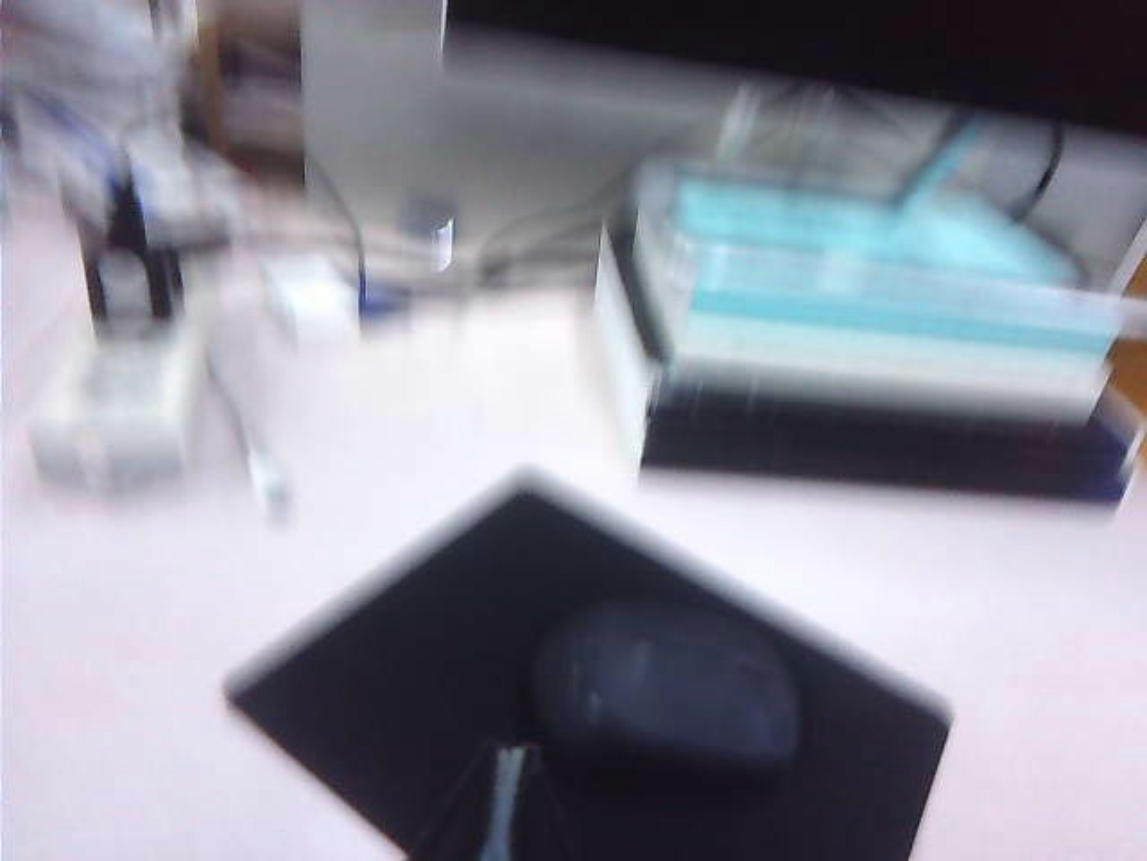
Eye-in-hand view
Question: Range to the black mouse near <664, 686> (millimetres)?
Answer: Somewhere near 276 mm.

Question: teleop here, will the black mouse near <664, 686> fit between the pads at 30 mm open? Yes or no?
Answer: no

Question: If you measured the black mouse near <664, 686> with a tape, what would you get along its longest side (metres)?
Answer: I'd say 0.095 m.

